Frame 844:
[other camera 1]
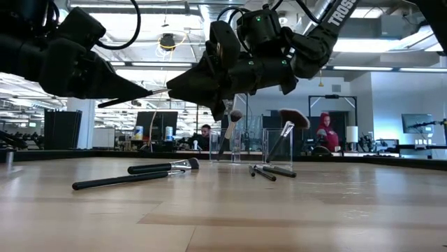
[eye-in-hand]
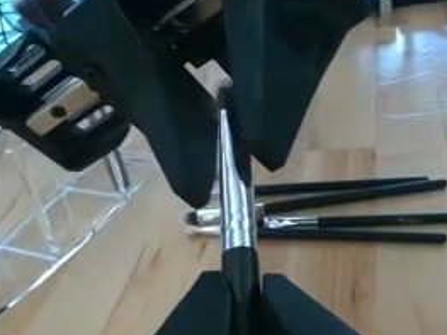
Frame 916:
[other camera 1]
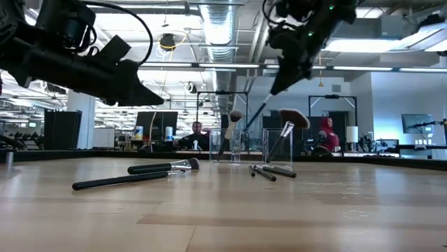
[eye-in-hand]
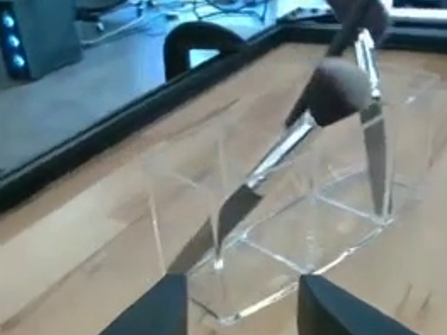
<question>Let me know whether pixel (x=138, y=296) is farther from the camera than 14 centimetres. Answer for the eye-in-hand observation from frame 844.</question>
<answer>Yes</answer>
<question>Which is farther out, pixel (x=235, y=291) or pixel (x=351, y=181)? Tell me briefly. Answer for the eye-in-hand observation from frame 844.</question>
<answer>Pixel (x=351, y=181) is the farther one.</answer>
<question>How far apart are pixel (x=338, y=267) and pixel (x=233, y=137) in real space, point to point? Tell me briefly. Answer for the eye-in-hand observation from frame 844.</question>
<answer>About 16.5 centimetres apart.</answer>
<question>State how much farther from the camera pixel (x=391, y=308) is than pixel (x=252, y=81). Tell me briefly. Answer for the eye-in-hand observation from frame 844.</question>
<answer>About 10.7 centimetres.</answer>
